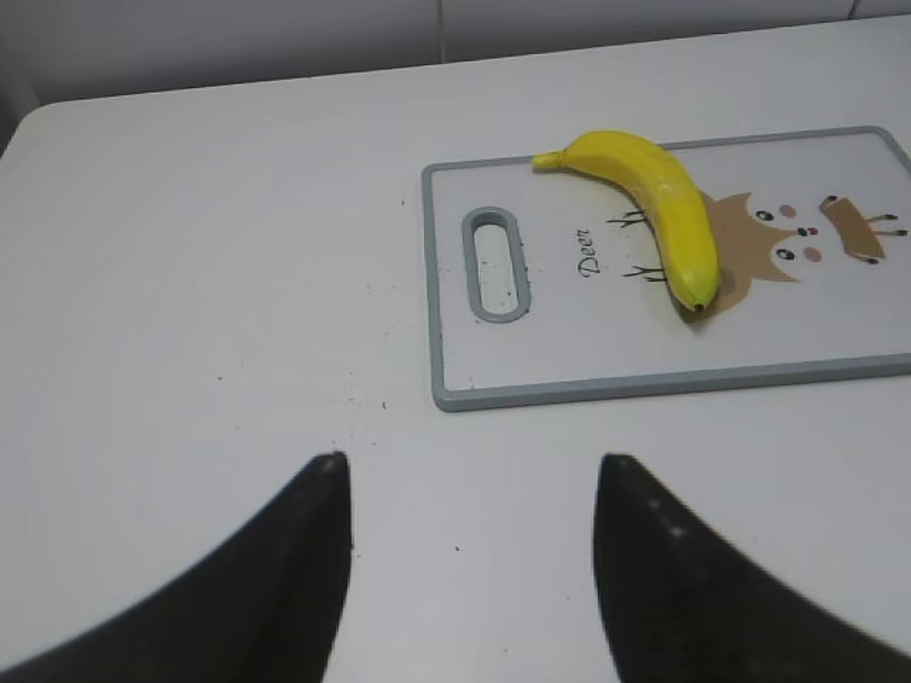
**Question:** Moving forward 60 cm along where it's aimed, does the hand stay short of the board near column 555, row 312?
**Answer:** no

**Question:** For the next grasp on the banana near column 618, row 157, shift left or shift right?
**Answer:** right

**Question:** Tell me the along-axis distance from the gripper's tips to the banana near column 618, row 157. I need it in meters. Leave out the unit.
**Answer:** 0.408

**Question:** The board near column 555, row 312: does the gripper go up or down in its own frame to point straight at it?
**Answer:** down

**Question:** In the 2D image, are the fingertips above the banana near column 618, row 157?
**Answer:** no

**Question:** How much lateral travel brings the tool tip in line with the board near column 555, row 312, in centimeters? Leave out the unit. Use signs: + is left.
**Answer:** -5.7

